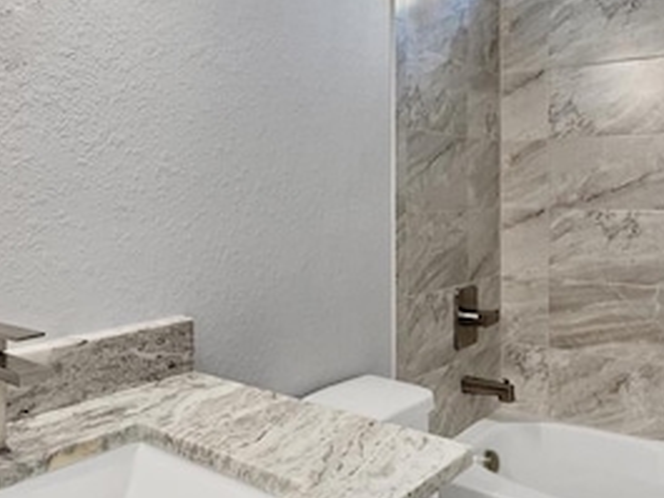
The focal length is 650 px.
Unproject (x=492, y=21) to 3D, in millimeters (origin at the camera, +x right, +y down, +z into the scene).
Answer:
(551, -830, 2441)

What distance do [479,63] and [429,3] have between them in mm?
426

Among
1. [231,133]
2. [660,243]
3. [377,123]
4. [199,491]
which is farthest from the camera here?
[660,243]

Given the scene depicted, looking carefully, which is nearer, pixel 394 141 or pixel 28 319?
pixel 28 319

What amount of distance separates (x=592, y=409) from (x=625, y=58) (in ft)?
3.86

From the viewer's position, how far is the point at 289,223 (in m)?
1.44

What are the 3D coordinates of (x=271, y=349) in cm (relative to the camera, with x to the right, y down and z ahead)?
(-14, 21, 142)

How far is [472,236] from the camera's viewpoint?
2.32 m

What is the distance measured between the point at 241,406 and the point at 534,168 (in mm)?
1771

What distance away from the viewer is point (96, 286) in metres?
1.02

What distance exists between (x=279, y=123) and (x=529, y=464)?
1600 mm

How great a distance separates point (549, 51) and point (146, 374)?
76.1 inches

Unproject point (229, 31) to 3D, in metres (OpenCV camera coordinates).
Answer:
(-0.21, -0.43, 1.25)

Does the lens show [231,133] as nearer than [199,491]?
No

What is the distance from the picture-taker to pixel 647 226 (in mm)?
2324

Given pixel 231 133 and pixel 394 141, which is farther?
pixel 394 141

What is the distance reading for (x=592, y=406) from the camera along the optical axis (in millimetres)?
2451

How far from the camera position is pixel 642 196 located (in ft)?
7.62

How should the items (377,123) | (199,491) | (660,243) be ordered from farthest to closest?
(660,243), (377,123), (199,491)

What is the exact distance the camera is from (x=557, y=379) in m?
2.50

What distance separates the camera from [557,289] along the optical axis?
248 centimetres

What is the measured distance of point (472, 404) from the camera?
93.7 inches

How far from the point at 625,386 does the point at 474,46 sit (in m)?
1.24
